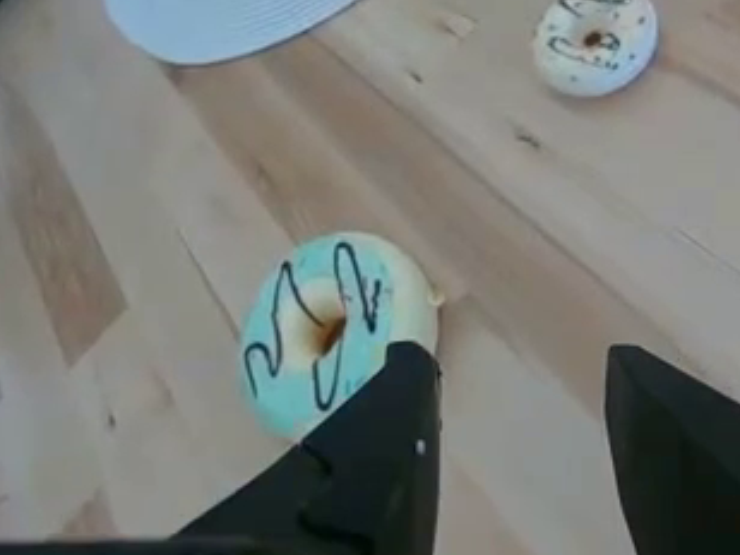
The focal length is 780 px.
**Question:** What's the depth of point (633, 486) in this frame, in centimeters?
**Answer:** 9.3

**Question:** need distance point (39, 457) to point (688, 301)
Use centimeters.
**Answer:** 31.5

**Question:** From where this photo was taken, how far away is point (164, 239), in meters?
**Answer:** 0.414

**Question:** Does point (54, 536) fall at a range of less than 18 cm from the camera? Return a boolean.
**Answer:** false

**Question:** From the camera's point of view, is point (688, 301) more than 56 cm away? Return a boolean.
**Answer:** false

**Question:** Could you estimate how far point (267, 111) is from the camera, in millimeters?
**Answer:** 408

